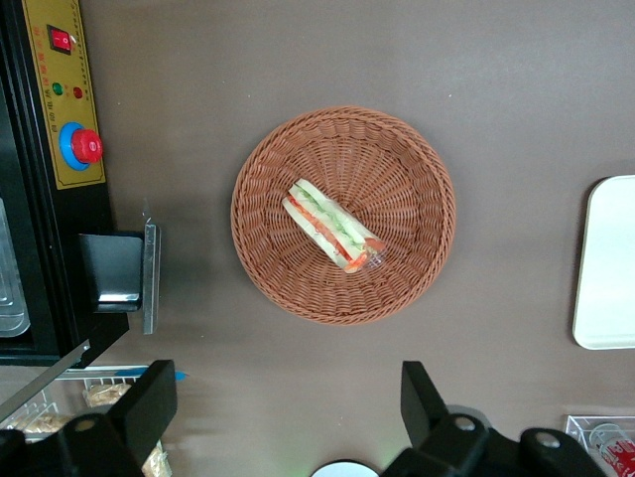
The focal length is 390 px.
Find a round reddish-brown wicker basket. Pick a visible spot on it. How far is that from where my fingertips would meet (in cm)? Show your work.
Where the fingertips would meet: at (291, 367), depth ≈ 16.3 cm
Round reddish-brown wicker basket: at (397, 149), depth ≈ 49.9 cm
Forward = object depth - fingertip depth = 49.9 - 16.3 = 33.6 cm
Right of the fingertips ≈ 11.2 cm
Down from the fingertips ≈ -17.4 cm
Total distance = √(forward² + right² + down²) = √(33.6² + 11.2² + (-17.4)²) = 39.5 cm
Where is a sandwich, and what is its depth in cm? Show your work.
Position in the image: (332, 227)
Opposite edges: (318, 244), (345, 212)
Span in pixels = √((345 - 318)² + (244 - 212)²) = 42 px
Real span ≈ 5.2 cm
Depth = focal length · real span / span in pixels = 390 · 5.2 / 42 = 48.3 cm
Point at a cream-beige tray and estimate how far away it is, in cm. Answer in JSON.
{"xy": [607, 262], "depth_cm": 55.3}
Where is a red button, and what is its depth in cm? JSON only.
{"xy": [84, 146], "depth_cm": 46.4}
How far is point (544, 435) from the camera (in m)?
0.097
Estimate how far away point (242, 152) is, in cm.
54.0
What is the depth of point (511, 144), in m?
0.517
